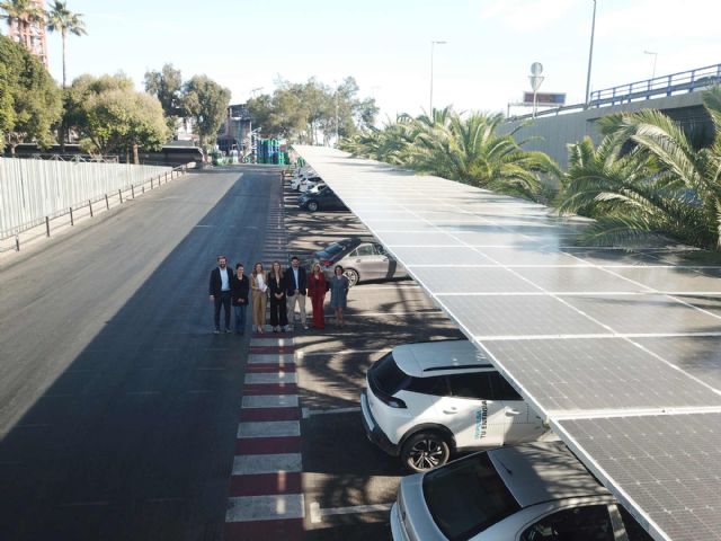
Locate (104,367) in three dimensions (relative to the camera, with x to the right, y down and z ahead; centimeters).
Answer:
(-513, 195, 1185)

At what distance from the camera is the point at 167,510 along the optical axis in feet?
24.2

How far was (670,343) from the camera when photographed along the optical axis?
262 inches

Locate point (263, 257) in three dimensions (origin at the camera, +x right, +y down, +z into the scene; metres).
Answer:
(-3.80, -0.50, 23.05)

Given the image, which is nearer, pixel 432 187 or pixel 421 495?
pixel 421 495

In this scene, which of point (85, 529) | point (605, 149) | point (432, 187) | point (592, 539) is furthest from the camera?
point (432, 187)

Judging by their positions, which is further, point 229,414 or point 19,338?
point 19,338

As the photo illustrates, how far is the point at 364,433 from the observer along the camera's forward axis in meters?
9.49

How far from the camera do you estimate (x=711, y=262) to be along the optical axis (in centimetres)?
1069

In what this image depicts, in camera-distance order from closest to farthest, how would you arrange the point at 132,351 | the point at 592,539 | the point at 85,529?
the point at 592,539, the point at 85,529, the point at 132,351

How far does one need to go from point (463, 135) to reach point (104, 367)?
17939mm

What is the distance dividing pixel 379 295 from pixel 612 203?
724 cm

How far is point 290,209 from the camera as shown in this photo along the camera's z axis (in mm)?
38375

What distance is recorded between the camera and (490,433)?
845 cm

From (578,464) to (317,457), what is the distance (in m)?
3.77

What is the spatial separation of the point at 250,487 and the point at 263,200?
119 ft

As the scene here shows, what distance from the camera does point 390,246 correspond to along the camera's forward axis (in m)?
11.1

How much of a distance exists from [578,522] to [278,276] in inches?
391

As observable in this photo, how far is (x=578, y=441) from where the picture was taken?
4.49 meters

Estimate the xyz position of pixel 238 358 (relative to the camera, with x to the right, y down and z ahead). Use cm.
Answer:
(-259, 187, 1254)

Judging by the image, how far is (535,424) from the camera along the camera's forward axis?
871 centimetres

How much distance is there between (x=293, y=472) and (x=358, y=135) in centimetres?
6346

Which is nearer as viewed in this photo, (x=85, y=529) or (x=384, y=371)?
(x=85, y=529)
